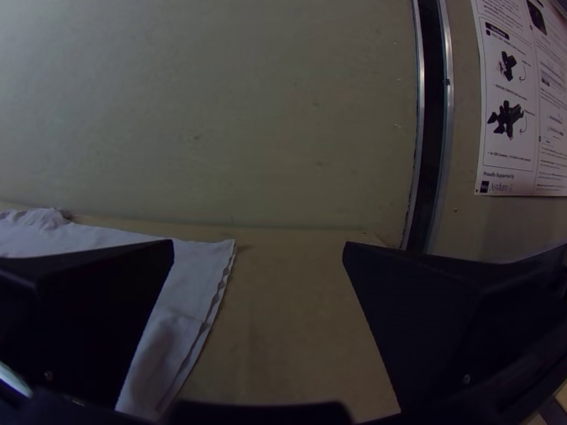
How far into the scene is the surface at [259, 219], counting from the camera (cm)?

58.0

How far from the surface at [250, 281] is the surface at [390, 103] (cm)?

47.2

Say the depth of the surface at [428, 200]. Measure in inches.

23.7

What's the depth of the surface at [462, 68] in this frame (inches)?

19.8

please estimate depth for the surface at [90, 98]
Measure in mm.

469

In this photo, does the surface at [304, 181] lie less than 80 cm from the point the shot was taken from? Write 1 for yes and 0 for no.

1

